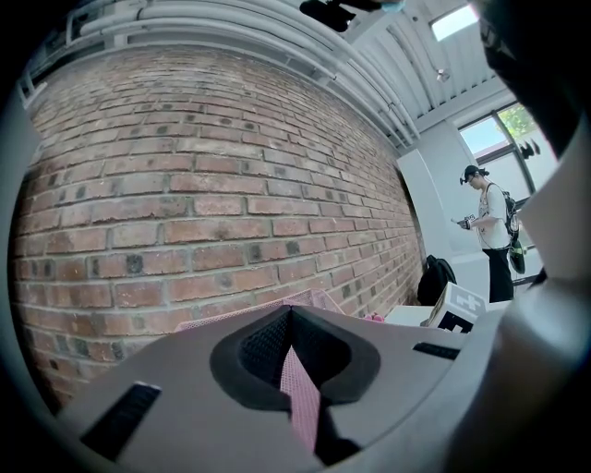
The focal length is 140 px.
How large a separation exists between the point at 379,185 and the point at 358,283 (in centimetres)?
71.5

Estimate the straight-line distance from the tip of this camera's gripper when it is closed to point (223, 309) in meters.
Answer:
0.232

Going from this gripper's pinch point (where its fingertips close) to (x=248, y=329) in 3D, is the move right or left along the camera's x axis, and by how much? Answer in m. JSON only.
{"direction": "left", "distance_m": 0.034}

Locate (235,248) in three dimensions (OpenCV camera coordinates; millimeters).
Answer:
(-129, 27, 294)

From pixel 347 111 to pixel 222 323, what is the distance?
5.239ft

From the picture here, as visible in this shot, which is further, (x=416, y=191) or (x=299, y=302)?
(x=416, y=191)

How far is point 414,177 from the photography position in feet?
3.559

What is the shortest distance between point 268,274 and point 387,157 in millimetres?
1665

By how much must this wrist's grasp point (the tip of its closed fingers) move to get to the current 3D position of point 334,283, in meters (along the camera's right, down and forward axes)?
(0.121, 0.096, 0.315)

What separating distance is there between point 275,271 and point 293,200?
20.8 centimetres

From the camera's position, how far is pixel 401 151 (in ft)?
6.162

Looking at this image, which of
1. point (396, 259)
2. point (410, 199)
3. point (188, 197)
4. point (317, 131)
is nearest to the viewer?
point (188, 197)

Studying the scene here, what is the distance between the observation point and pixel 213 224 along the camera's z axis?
0.914 feet

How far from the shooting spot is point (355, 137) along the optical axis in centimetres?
84.4

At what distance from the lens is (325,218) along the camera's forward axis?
46.2 centimetres

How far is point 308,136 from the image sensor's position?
53.2 centimetres

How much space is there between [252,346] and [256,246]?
26.9 centimetres

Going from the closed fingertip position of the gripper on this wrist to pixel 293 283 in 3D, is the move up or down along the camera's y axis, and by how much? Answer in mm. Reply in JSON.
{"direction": "down", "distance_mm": 67}

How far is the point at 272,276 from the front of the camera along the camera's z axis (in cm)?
32.5

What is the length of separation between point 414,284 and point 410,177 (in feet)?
3.388

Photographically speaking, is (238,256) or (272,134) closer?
(238,256)

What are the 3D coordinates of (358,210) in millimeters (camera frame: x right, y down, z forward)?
(292, -121, 594)

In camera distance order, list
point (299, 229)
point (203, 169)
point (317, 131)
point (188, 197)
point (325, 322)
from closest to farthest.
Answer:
point (325, 322)
point (188, 197)
point (203, 169)
point (299, 229)
point (317, 131)

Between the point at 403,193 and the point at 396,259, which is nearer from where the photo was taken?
the point at 396,259

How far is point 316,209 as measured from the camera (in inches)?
17.64

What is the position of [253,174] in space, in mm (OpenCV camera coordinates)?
(-111, -171, 355)

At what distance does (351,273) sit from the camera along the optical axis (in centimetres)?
47.8
